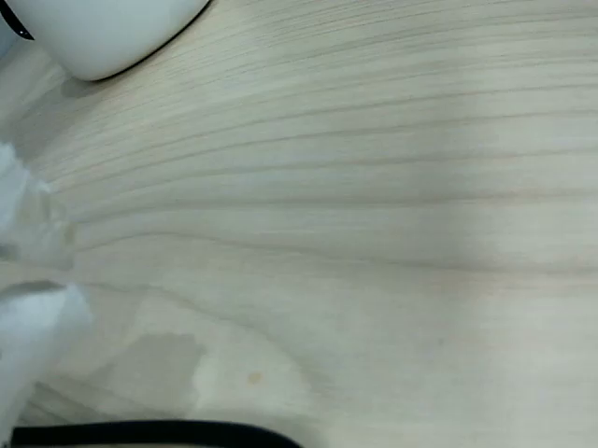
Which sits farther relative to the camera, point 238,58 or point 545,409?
point 238,58

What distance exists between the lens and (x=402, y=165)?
0.312 ft

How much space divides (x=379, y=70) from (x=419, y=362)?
0.068 metres

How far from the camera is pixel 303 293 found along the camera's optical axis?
0.288ft

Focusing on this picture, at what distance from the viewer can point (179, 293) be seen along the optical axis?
0.328 ft

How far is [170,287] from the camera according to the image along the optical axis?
0.102m

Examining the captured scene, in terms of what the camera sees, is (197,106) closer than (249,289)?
No

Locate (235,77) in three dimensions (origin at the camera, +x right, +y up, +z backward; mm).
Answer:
(-23, 42, -139)

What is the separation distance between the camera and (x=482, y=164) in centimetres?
8.8

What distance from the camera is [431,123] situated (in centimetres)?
9.9

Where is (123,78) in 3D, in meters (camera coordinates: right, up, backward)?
(-0.072, 0.057, -0.180)

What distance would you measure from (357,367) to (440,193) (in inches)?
1.23

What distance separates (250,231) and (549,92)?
0.201 feet

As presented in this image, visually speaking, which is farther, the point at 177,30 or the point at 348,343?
the point at 177,30

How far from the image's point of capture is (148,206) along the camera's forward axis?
12.2cm

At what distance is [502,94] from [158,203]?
7.7 centimetres

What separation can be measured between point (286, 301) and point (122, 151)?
0.268 feet

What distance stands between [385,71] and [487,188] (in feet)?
0.139

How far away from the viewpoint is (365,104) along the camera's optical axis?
11.0 centimetres

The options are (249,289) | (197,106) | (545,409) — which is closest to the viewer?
(545,409)

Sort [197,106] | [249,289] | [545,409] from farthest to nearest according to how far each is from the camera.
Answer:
1. [197,106]
2. [249,289]
3. [545,409]

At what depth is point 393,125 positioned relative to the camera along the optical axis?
10.2 centimetres

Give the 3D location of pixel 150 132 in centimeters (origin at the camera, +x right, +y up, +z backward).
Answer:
(-4.7, 2.9, -14.3)
